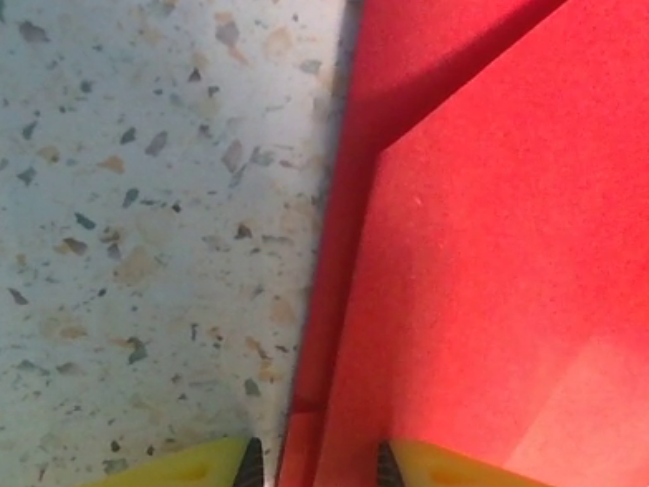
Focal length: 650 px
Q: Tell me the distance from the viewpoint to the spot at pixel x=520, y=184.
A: 9 cm
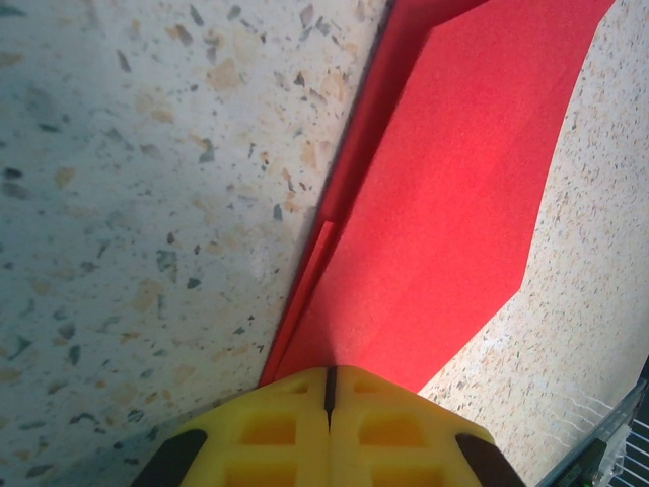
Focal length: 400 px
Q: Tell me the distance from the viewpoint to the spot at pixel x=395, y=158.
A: 8 cm
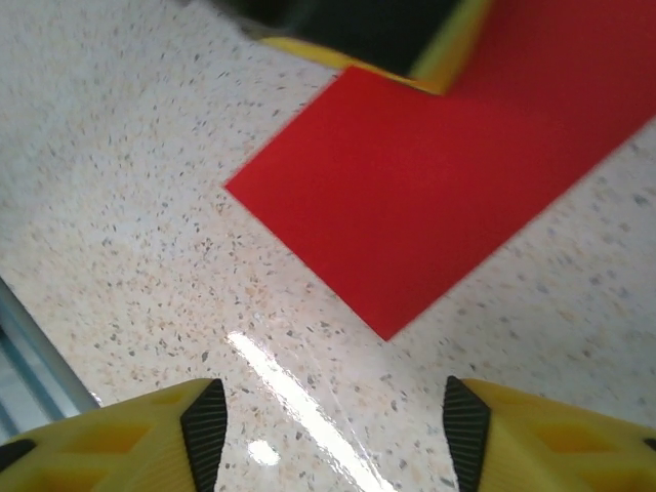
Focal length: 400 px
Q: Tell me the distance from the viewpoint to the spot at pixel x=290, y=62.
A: 22 cm
